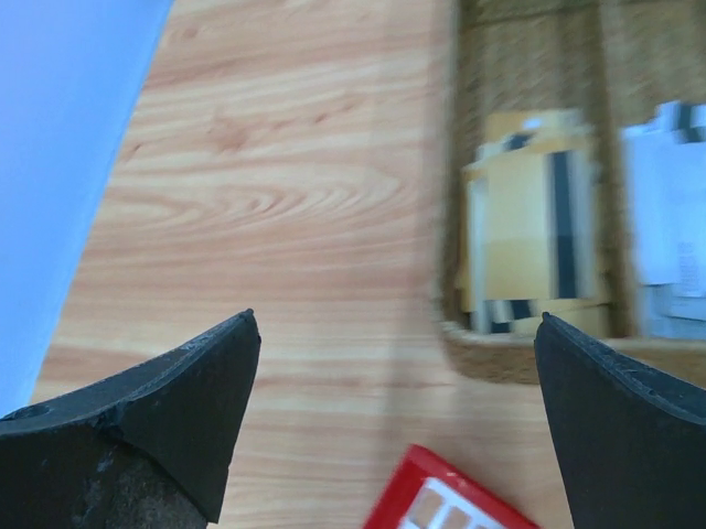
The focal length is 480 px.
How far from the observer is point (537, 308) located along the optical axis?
0.22m

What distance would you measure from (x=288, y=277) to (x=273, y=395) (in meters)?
0.07

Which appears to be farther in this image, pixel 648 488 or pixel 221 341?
pixel 221 341

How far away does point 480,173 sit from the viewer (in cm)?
26.3

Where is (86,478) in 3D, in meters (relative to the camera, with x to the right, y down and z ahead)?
(-0.037, 0.030, 0.070)

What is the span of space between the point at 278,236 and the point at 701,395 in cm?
26.4

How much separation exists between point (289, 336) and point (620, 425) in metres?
0.21

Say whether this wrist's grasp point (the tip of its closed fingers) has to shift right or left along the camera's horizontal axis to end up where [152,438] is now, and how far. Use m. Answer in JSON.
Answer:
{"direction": "left", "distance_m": 0.050}

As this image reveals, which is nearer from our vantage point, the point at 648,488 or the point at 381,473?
the point at 648,488

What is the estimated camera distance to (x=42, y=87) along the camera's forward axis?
40.1 cm

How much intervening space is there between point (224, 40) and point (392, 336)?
0.31 metres

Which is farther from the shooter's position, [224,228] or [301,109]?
[301,109]

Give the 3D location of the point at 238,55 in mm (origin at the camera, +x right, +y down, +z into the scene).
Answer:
(-94, -174, 409)

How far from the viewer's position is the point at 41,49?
1.323 ft

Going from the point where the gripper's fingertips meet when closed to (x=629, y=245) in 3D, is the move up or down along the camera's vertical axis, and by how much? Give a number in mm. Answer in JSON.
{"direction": "up", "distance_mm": 28}

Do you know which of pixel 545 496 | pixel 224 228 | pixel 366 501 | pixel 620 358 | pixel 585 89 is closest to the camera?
pixel 620 358

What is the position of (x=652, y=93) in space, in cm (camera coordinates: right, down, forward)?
(17.1, -9.8, 25.5)

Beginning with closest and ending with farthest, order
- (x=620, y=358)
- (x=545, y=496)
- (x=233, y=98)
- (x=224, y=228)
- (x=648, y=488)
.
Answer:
(x=648, y=488)
(x=620, y=358)
(x=545, y=496)
(x=224, y=228)
(x=233, y=98)

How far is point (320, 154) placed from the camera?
33.3cm

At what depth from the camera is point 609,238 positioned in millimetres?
222

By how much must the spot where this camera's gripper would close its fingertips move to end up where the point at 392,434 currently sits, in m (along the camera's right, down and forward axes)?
(0.006, 0.068, 0.092)

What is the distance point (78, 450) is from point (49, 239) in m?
0.38

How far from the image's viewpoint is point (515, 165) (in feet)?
0.84

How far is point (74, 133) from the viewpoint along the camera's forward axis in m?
0.42

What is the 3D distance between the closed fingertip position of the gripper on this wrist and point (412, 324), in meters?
0.11

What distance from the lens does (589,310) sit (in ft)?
0.70

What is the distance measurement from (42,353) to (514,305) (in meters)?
0.32
